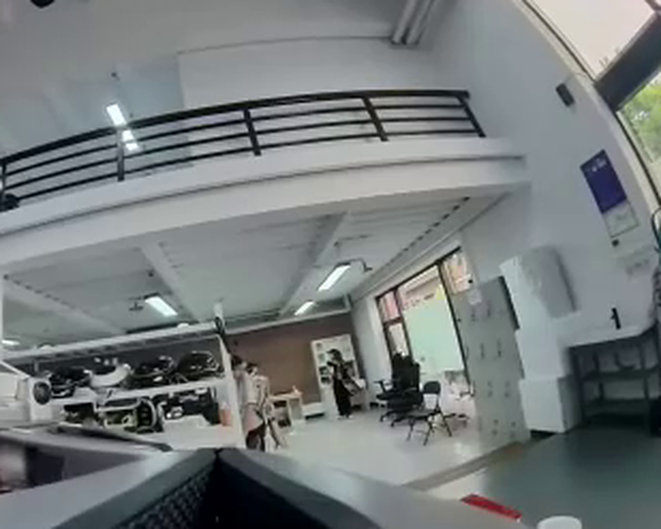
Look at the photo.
**Question:** Where along the depth axis is the spot at pixel (255, 88), counting from the camera in m? Leave out the unit.
**Answer:** 3.4

**Question:** What distance is the spot at pixel (289, 354) from the camera at in m? Leave out the unit.
**Answer:** 5.7

**Question:** Give the 3D distance separating the spot at pixel (191, 360) and the spot at pixel (257, 114). Give it in m. Leave out the unit.
**Answer:** 2.5

**Question:** Would the spot at pixel (294, 168) be more than 1 meter from the camera in this shot?
**Answer:** Yes.

**Question:** How far are the spot at pixel (302, 388) and the spot at pixel (289, 354) from each other in m? Leave out the unit.
**Answer:** 0.7

